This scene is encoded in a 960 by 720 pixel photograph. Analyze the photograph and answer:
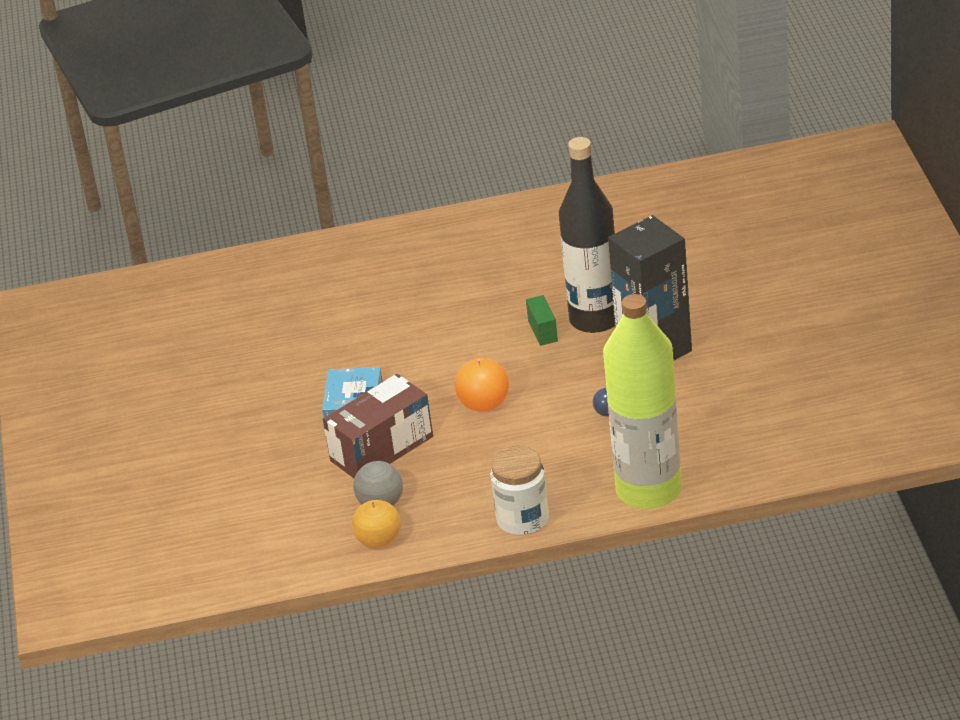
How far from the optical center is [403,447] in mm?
3677

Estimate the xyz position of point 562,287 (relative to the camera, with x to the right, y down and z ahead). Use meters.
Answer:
(0.120, -0.106, 3.942)

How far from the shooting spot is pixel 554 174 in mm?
5493

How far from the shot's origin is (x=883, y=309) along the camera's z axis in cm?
382.9

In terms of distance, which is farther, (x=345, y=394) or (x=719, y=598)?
(x=719, y=598)

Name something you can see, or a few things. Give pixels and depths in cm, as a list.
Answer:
- block (541, 320): 382.0 cm
- bottle (642, 409): 344.7 cm

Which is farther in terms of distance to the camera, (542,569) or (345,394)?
(542,569)

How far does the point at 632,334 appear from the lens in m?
3.400

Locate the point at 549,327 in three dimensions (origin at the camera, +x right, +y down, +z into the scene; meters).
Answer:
(0.098, -0.046, 3.825)

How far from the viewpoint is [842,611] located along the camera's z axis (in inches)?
175.03

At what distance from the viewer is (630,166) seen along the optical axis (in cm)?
548.9

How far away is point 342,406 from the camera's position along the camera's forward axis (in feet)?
12.000

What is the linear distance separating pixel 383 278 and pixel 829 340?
0.674 meters

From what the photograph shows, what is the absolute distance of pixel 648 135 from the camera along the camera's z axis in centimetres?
556.8

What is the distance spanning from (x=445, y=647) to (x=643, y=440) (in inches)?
43.04

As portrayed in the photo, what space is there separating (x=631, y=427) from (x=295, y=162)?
228.1cm

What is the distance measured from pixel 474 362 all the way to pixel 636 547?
0.988 meters

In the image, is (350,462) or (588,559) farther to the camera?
(588,559)
